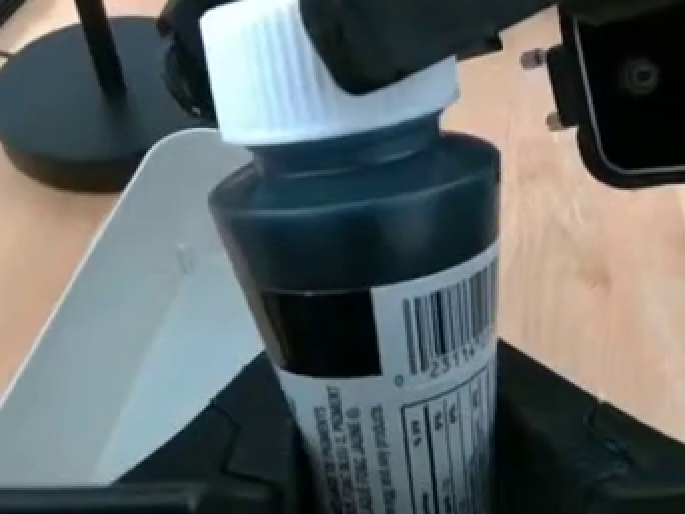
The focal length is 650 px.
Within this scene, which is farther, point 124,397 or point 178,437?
point 124,397

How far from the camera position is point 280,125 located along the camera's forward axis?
0.060 m

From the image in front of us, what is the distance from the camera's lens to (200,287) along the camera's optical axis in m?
0.333

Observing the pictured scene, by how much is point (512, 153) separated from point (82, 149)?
0.260 metres

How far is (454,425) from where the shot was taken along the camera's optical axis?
2.88 inches

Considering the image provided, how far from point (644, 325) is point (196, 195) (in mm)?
233

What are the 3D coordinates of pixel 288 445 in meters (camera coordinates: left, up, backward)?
(0.006, -0.019, -0.068)

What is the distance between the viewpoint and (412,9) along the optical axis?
0.055m

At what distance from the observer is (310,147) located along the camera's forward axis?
0.063m

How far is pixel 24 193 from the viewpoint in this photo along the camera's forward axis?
14.69 inches

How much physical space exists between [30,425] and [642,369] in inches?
10.56

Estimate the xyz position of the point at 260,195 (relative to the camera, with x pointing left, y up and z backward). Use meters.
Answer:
(0.008, 0.006, -0.066)

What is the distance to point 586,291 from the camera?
1.132 ft

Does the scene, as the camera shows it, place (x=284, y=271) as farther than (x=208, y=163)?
No

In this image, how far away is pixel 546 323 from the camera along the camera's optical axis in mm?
331

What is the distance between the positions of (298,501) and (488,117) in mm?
389

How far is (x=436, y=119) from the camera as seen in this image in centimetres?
6.6

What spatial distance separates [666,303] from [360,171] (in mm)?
325

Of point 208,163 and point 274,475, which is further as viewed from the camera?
point 208,163

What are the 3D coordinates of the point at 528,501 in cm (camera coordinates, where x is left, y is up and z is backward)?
(-2.1, -2.7, -7.4)
